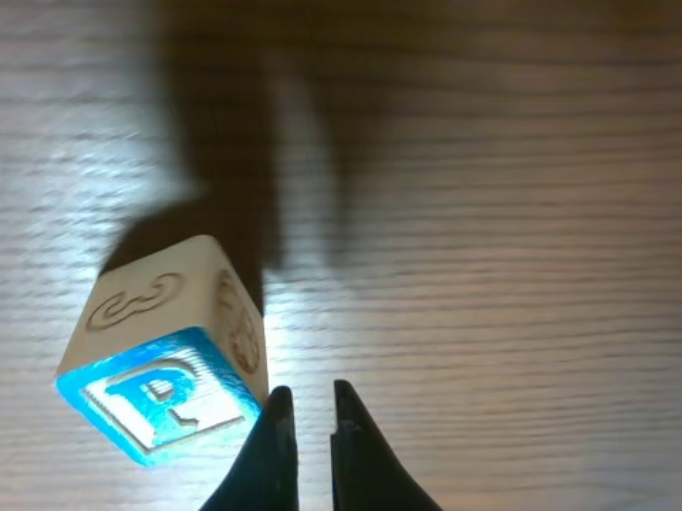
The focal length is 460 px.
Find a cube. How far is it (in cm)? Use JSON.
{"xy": [159, 376], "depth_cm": 8.4}
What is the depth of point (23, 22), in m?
0.08
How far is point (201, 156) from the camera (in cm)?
9.2
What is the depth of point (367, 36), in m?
0.08
